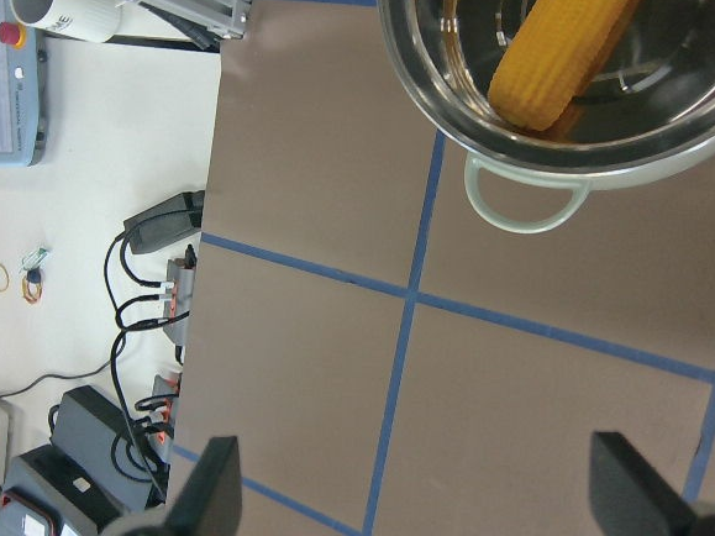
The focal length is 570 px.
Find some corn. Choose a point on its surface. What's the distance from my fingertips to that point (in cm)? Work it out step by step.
Where the fingertips would meet: at (409, 446), depth ~ 16.0 cm
Corn: at (572, 30), depth ~ 34.8 cm
Ahead = object depth - fingertip depth = 34.8 - 16.0 = 18.8 cm
Right of the fingertips ~ 11.3 cm
Down from the fingertips ~ -18.6 cm
Total distance = sqrt(ahead**2 + right**2 + down**2) = sqrt(18.8**2 + 11.3**2 + (-18.6)**2) = 28.8 cm
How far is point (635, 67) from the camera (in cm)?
36.9
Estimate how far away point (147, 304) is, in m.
0.715
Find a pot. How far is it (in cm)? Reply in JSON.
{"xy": [629, 143], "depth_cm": 30.2}
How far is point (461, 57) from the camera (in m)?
0.400
